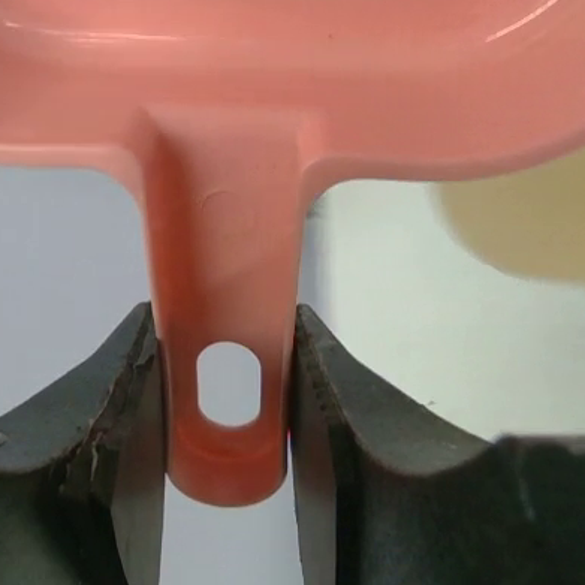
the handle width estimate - 25 millimeters
